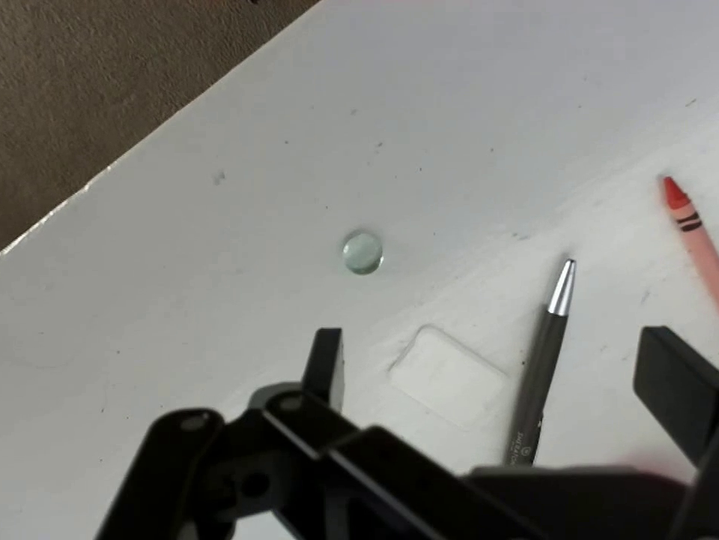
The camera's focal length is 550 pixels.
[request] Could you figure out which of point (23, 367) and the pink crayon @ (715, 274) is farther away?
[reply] Point (23, 367).
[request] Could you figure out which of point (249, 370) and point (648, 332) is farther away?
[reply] Point (249, 370).
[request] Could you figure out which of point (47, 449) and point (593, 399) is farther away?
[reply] Point (47, 449).
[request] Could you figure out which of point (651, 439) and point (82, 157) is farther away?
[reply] Point (82, 157).
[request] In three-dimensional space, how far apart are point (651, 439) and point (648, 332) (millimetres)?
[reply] Around 147 mm.
